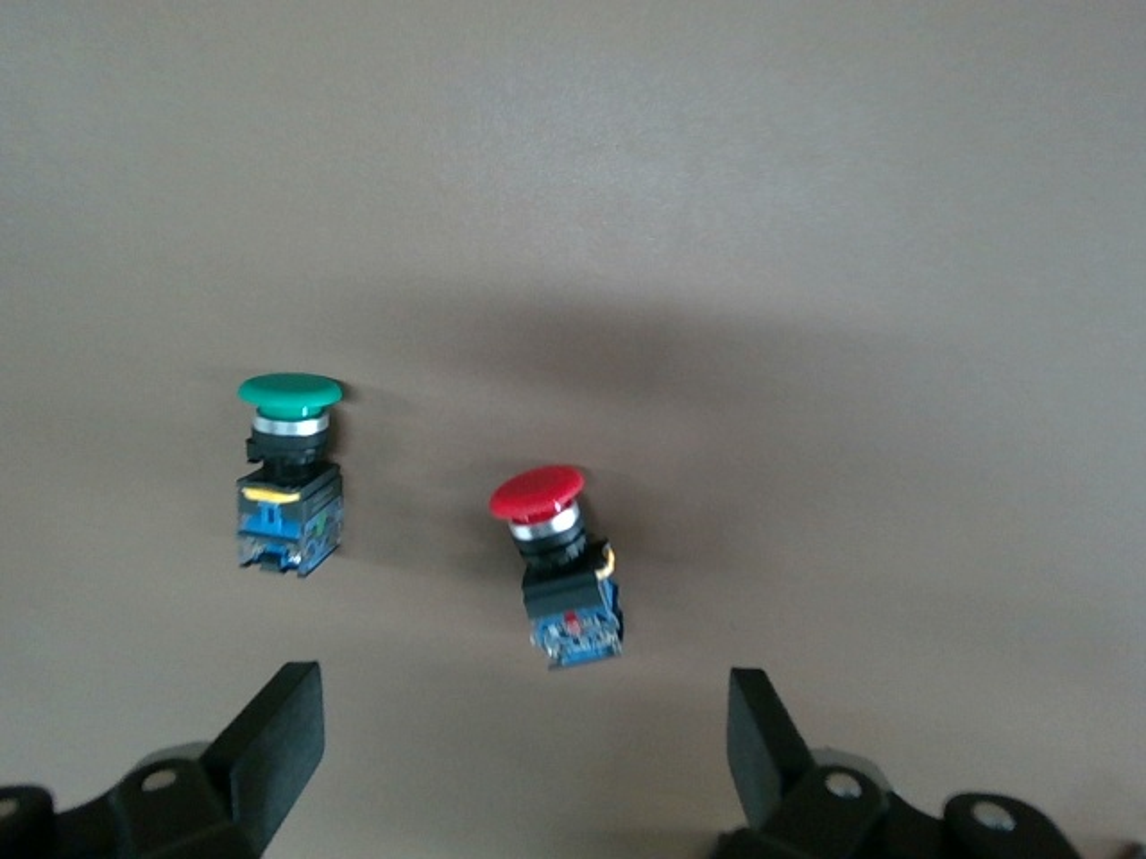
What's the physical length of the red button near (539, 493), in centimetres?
3.7 centimetres

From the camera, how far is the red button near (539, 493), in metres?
0.268 metres

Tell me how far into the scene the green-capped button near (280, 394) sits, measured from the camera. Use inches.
10.3 inches

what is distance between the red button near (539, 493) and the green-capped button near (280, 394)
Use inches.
4.1 inches

